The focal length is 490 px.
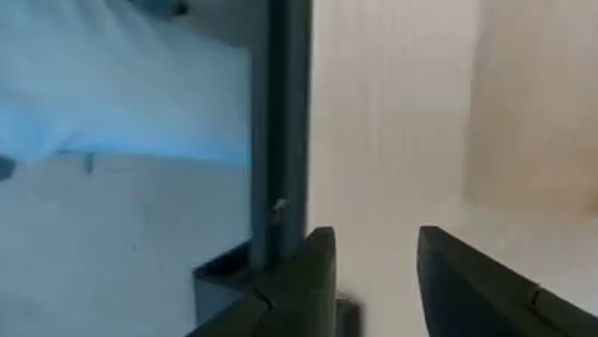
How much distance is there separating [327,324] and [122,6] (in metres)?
0.497

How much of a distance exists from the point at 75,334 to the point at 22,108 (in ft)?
4.054

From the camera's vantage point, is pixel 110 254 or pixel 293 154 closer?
pixel 293 154

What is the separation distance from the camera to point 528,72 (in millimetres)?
113

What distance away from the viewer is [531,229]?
0.120m

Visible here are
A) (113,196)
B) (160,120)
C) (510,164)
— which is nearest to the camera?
(510,164)

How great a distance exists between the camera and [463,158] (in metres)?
0.124

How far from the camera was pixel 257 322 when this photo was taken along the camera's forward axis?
0.209ft

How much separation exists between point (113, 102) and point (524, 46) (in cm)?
45.4

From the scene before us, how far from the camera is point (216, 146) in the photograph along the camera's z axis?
0.518 m

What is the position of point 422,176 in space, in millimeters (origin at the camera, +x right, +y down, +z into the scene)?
(33, 2, 129)

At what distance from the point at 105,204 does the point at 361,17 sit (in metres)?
1.351

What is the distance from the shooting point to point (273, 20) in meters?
0.137

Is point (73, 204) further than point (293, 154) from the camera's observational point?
Yes

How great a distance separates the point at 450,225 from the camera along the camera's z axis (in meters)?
0.129

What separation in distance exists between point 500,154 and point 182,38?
1.442 ft

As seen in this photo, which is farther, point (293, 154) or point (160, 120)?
point (160, 120)

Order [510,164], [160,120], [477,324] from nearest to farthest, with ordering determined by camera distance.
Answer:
[477,324] < [510,164] < [160,120]

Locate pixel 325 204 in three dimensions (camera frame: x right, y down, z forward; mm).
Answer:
(8, 10, 144)

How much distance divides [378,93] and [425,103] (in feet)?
0.043

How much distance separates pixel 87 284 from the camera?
1458mm

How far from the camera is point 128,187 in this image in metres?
1.306

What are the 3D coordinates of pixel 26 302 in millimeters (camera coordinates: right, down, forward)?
(-865, 427, 1604)
